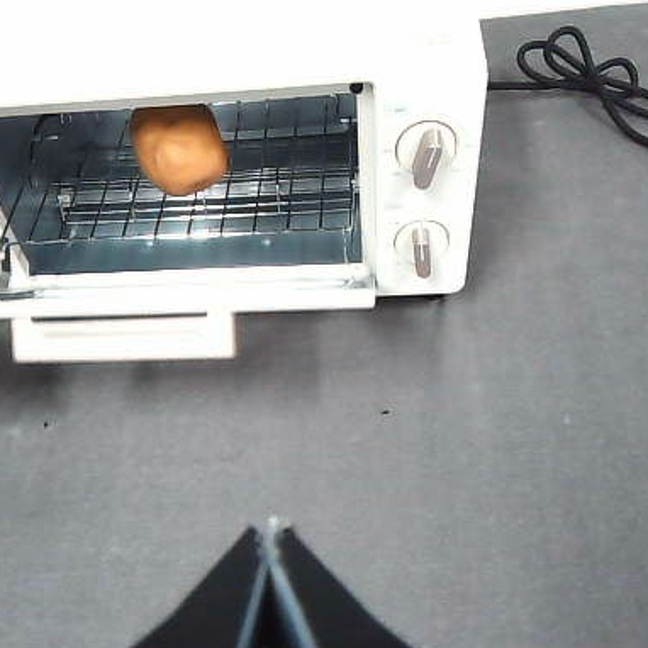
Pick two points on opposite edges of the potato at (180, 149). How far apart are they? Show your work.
Physical span ~ 5.9 cm
Edge pixels: (134, 153), (223, 147)
Span in pixels = sqrt((223 - 134)**2 + (153 - 147)**2) = 89 px
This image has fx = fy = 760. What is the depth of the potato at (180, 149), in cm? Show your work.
Depth = focal length * physical span / span in pixels = 760 * 5.9 / 89 = 50.4 cm
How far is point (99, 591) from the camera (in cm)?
47.7
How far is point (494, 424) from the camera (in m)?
0.522
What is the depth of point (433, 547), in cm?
47.3
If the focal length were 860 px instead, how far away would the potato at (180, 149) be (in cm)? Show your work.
Depth = focal length * physical span / span in pixels = 860 * 5.9 / 89 = 57.0 cm
